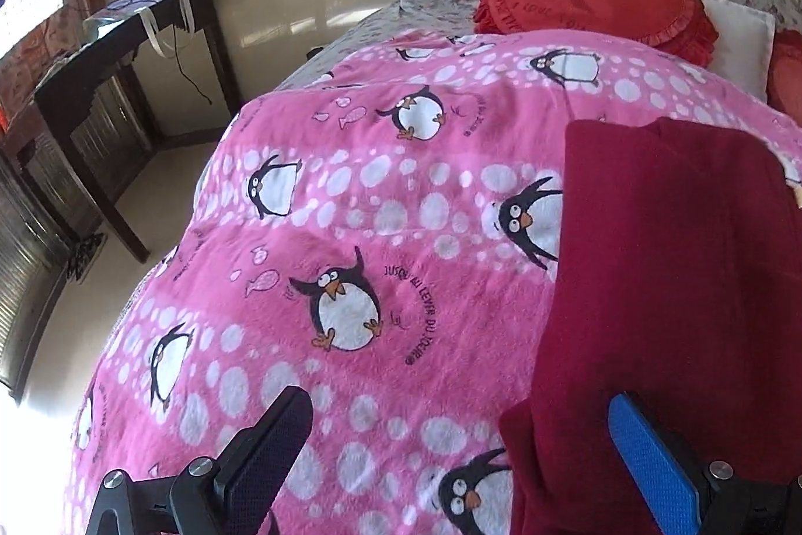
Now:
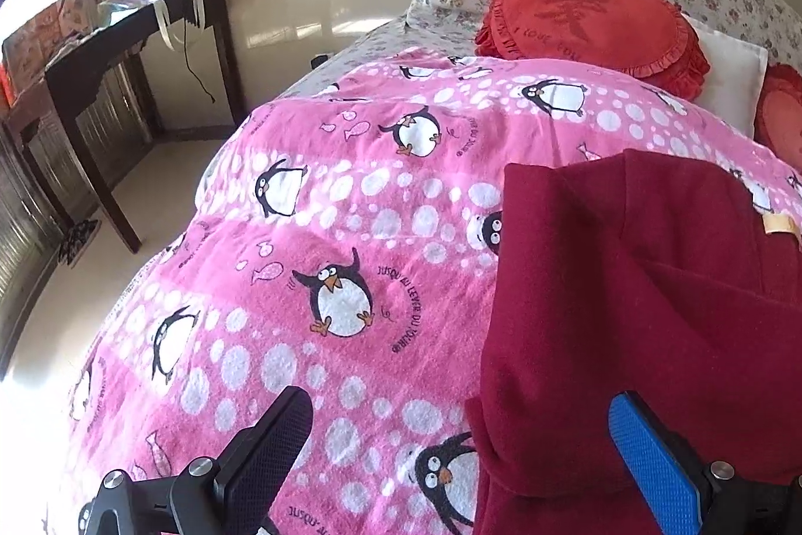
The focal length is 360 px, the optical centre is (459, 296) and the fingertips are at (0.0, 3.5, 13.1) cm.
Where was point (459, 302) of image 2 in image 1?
[478, 301]
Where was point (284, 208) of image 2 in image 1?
[279, 207]
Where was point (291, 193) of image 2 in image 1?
[286, 190]
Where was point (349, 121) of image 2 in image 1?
[343, 108]
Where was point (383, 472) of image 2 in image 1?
[403, 499]
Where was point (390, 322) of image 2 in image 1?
[401, 330]
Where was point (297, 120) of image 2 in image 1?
[288, 112]
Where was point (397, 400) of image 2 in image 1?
[414, 419]
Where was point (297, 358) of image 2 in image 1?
[300, 377]
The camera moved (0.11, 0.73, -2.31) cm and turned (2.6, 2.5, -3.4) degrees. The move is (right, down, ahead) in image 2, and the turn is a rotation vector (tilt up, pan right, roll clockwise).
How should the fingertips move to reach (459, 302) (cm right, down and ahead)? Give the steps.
Match in image 1: (478, 301)
Lens distortion: small
Without the rotation = (478, 301) rotated by (-2.6, -2.5, 3.4) degrees = (461, 318)
Disparity in y = 318 − 302 = 16 px
Pixels from centre = 318 − 296 = 22 px
Depth = (focal length × move down − pixels from centre × move ahead) ÷ disparity = (360 × 0.73 − 22 × (-2.31)) ÷ 16 = (262.8 − (-50.82)) ÷ 16 = 313.62 ÷ 16 = 19.6 cm
Right of the camera = (x − centre x) × depth ÷ focal length = (459 − 459) × 19.6 ÷ 360 = 0.0 cm
Down from the camera = (y − centre y) × depth ÷ focal length = (302 − 296) × 19.6 ÷ 360 = 0.3 cm
Offset = (right, down, depth) − fingertips = (0.0, 0.3, 19.6) − (0.0, 3.5, 13.1) = (0.0, -3.2, 6.5) cm
Between the fingers? no
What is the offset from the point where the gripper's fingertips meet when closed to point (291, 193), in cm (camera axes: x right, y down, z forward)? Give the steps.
Match in image 1: (286, 190)
Lens distortion: large, but it has little effect on this depth
Without the rotation = (286, 190) rotated by (-2.6, -2.5, 3.4) degrees = (275, 195)
Disparity in x = 275 − 291 = -16 px
Pixels from centre = 275 − 459 = -184 px
Depth = (focal length × move right − pixels from centre × move ahead) ÷ disparity = (360 × 0.11 − (-184) × (-2.31)) ÷ (-16) = (39.6 − 425.04) ÷ (-16) = -385.44 ÷ (-16) = 24.1 cm
Right of the camera ≈ -12.6 cm
Down from the camera ≈ -7.7 cm
Offset = (right, down, depth) − fingertips = (-12.6, -7.7, 24.1) − (0.0, 3.5, 13.1) = (-12.6, -11.2, 11.0) cm
Between the fingers? no
